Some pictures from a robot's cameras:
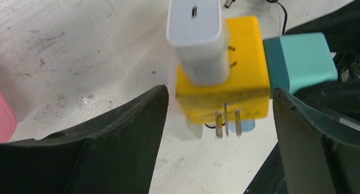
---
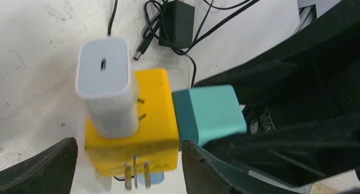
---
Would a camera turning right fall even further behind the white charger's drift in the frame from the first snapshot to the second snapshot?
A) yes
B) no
A) yes
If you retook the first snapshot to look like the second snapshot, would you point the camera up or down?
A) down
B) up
B) up
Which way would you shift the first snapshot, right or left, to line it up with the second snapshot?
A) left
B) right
A) left
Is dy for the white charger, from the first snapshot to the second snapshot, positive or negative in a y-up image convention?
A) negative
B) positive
A) negative
